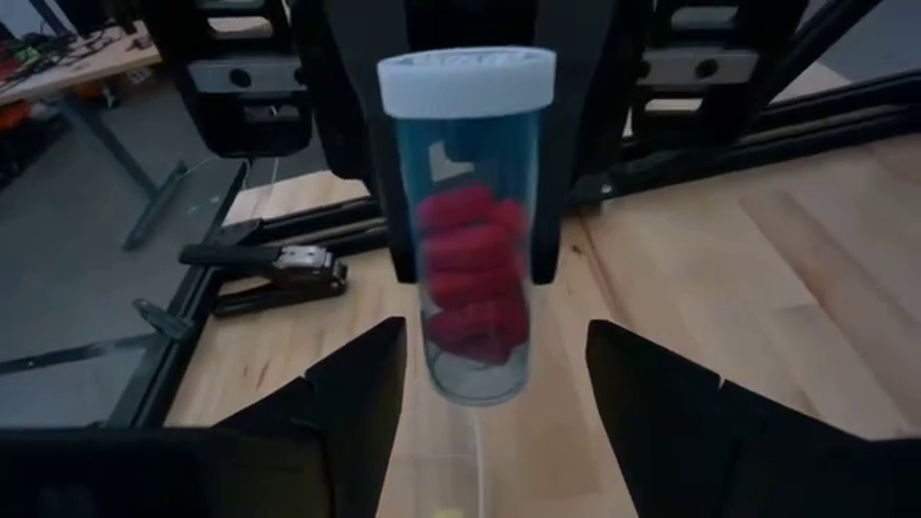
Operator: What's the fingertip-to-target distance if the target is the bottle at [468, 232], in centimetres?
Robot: 4.0 cm
